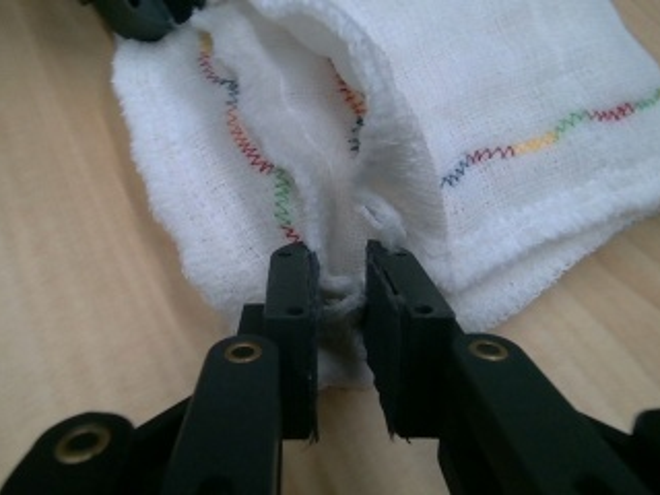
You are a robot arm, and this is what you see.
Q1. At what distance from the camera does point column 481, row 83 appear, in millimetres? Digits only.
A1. 136

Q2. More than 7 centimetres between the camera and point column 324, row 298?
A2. yep

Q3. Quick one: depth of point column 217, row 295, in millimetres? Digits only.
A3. 94

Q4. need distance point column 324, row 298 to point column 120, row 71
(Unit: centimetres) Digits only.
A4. 8.6

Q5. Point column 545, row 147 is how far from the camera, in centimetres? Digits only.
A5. 12.7

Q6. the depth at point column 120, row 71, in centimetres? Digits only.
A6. 12.0

